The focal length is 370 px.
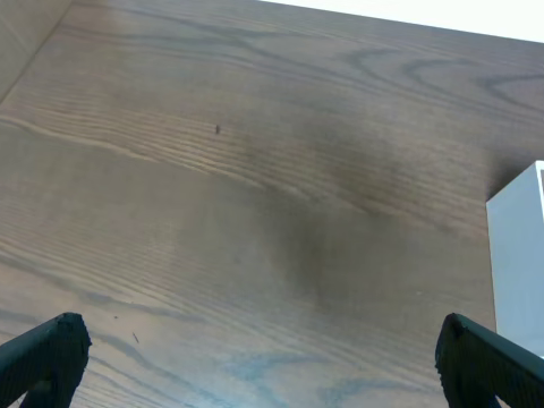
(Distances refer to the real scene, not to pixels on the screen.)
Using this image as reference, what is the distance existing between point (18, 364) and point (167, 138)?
483 mm

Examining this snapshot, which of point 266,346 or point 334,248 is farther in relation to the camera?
point 334,248

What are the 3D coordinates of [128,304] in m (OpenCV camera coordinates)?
(-0.172, 0.120, 0.431)

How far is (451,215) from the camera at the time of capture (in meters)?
0.464

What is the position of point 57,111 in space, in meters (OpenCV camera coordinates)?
(-0.336, -0.144, 0.556)

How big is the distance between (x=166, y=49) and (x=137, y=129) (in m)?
0.161

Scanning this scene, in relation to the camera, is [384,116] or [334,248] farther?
[384,116]

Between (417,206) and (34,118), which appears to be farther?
(34,118)

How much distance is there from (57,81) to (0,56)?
8.6 centimetres

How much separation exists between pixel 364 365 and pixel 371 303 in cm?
6.7

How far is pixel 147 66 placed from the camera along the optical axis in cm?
58.6

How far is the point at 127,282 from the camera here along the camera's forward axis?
44.2 cm

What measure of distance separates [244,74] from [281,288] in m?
0.335

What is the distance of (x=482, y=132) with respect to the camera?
0.512 meters

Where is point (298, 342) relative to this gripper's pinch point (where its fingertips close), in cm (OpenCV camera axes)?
(3.4, 12.0, 31.4)

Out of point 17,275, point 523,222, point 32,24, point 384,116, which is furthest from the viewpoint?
point 32,24

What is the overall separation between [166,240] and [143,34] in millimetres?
379

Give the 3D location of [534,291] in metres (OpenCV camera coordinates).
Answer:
(0.245, 0.082, 0.353)

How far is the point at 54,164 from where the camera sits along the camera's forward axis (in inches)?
20.33

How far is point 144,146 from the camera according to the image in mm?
522

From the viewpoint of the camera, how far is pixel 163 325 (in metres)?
0.420

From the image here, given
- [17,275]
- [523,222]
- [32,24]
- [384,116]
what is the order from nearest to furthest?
[523,222] < [17,275] < [384,116] < [32,24]

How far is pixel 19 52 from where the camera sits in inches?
22.97

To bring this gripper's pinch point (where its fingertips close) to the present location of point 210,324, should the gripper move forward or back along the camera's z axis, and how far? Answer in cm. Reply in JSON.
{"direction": "forward", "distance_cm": 32.4}

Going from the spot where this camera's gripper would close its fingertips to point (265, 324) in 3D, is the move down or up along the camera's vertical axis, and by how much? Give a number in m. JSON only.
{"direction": "down", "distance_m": 0.103}

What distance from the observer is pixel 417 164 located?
1.624 feet

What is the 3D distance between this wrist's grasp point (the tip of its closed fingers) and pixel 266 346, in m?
0.337
